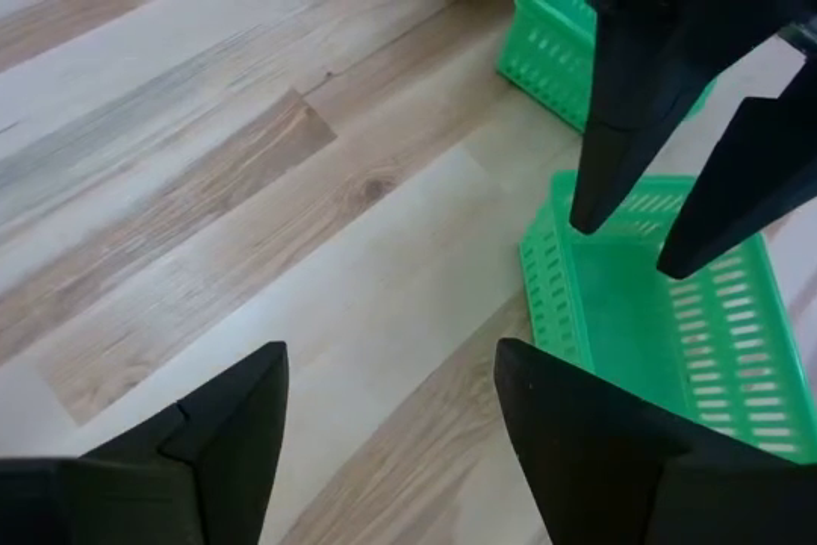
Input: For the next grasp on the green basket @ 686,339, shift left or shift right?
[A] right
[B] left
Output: A
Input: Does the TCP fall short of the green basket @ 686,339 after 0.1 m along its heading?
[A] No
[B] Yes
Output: B
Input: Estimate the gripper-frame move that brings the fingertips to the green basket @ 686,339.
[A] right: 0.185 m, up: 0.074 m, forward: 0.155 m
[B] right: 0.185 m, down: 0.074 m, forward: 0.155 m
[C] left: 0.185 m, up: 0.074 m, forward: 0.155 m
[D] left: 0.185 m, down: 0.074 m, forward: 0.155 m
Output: B
